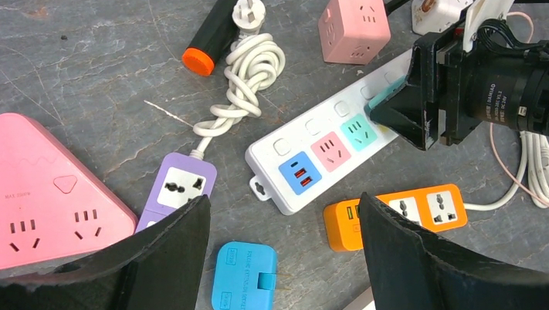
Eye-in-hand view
From the viewpoint of this photo, the point at (289,109) is 38.0 centimetres away.
From the camera's viewpoint, the closer of the point at (28,120) and the point at (288,145) is the point at (28,120).
As for the point at (249,79) and the point at (489,131), the farther away is the point at (489,131).
From the point at (489,131) to the point at (48,18) it is 54.2 centimetres.
